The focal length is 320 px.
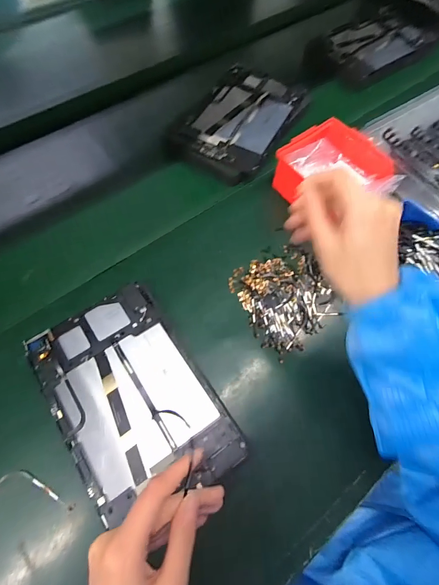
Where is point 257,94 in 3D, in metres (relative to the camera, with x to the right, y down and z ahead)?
(0.067, -0.351, 0.560)

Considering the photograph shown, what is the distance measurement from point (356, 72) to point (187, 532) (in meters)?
0.759

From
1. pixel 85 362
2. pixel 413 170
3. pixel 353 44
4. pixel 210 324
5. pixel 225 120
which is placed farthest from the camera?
pixel 353 44

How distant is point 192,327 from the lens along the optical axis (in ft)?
1.288

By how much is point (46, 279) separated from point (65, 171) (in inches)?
8.40

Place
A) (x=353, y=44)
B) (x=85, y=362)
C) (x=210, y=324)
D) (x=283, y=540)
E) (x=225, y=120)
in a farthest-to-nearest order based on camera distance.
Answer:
(x=353, y=44), (x=225, y=120), (x=210, y=324), (x=85, y=362), (x=283, y=540)

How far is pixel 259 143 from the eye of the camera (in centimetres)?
51.7

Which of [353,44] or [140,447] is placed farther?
[353,44]

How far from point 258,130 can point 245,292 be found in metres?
0.294

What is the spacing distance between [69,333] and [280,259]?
0.290 meters

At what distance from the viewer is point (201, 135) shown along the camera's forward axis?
51.6cm

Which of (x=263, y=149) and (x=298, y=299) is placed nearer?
(x=298, y=299)

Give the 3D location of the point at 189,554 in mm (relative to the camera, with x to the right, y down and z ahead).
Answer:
(-20, 170, 205)

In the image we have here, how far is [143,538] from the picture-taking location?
7.67 inches

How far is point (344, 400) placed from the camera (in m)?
0.366

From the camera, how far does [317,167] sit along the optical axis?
18.47 inches

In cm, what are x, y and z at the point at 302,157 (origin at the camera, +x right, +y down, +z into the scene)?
(12.0, -19.5, 45.8)

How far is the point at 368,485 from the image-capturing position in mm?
331

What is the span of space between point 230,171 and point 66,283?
0.956 feet

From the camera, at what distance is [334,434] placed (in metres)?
0.352

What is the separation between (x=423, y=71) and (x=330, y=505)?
77.6 centimetres

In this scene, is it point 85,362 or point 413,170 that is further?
point 413,170

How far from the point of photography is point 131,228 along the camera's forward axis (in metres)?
0.473
